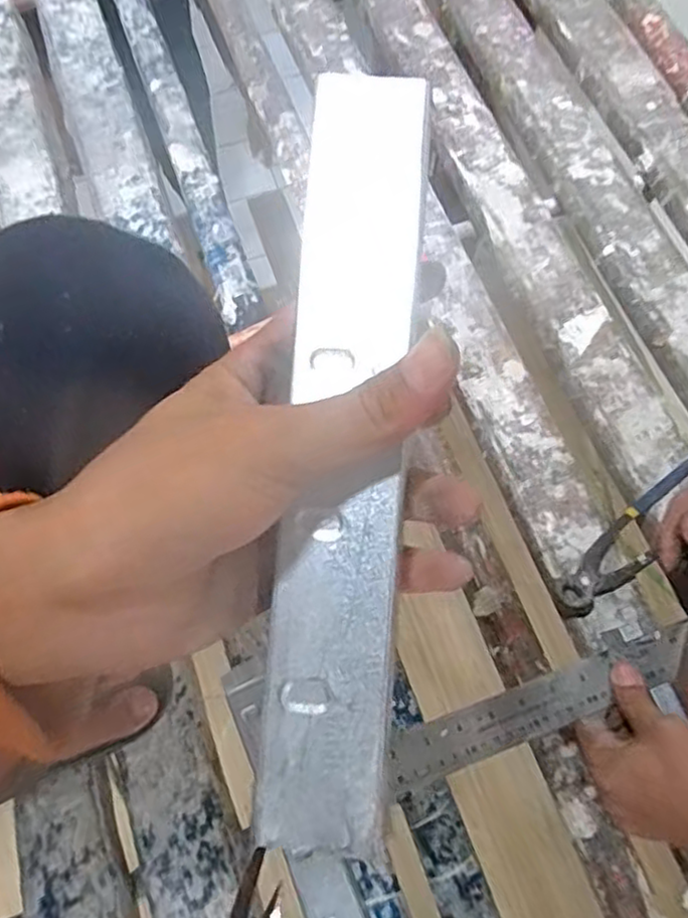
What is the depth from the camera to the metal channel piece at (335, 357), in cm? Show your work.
Opposite edges: (380, 75), (314, 850)
Physical span across the view ≈ 24.2 cm
Apparent span = sqrt((380 - 314)^2 + (850 - 75)^2) = 778 px
Focal length ≈ 690 px
Depth = focal length * physical span / apparent span = 690 * 24.2 / 778 = 21.5 cm
